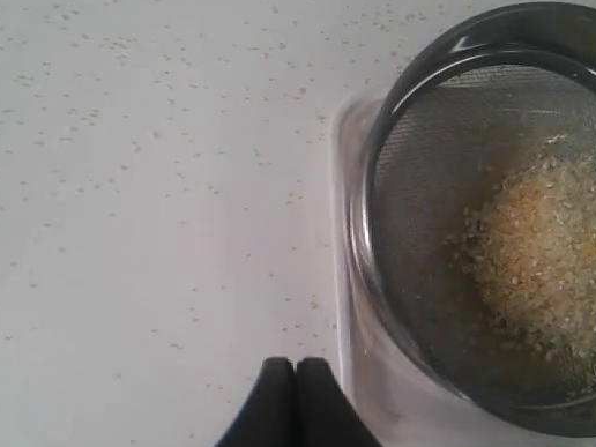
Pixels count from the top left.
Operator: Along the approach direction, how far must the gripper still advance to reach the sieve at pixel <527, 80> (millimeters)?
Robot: 242 millimeters
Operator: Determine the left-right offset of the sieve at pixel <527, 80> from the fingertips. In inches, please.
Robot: 5.4 inches to the right
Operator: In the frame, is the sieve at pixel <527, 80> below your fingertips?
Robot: no
